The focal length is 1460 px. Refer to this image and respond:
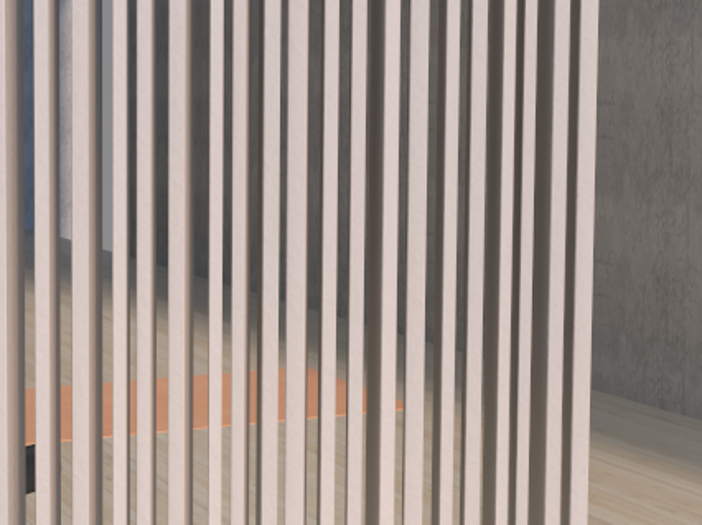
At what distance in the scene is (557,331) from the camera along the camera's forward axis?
1.36m

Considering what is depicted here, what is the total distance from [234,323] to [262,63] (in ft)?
0.71

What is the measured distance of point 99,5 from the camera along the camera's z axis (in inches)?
45.5

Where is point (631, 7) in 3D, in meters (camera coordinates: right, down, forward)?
(0.85, -0.78, 4.54)

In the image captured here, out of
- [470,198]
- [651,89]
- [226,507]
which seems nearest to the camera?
[470,198]

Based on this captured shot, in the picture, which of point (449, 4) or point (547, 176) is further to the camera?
point (547, 176)

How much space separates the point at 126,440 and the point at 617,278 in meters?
3.65

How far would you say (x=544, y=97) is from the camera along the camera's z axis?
1.36m

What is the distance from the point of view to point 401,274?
19.0 ft

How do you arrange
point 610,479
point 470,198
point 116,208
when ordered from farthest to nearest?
point 610,479 > point 470,198 > point 116,208

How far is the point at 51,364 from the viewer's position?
114 centimetres

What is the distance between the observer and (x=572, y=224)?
1385 millimetres

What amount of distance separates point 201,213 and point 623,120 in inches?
130

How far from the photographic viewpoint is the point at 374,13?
1.28 metres

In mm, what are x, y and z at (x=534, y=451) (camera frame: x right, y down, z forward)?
(170, 177, 1411)

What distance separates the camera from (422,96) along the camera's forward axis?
4.15 ft

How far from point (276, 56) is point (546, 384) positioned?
407 mm

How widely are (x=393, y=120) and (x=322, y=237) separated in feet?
0.38

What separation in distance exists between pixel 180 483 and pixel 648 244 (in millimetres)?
3509

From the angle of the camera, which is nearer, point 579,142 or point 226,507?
point 579,142

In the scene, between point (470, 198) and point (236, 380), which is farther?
point (470, 198)

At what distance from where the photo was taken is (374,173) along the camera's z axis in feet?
4.23

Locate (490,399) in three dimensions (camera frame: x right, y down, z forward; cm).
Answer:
(13, 12, 137)
